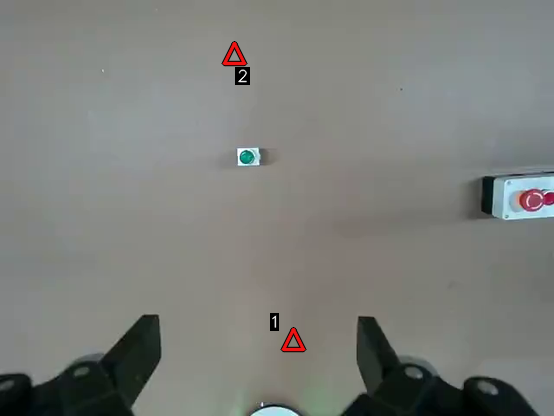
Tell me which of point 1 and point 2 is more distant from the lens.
point 1
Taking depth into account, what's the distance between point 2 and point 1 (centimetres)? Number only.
56.2
